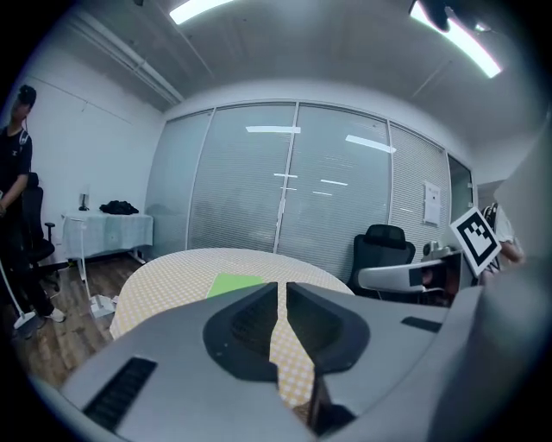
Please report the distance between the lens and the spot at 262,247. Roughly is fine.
126 cm
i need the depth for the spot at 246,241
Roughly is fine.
128 cm
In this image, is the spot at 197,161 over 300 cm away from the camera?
No
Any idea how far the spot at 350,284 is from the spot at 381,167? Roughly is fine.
120 cm
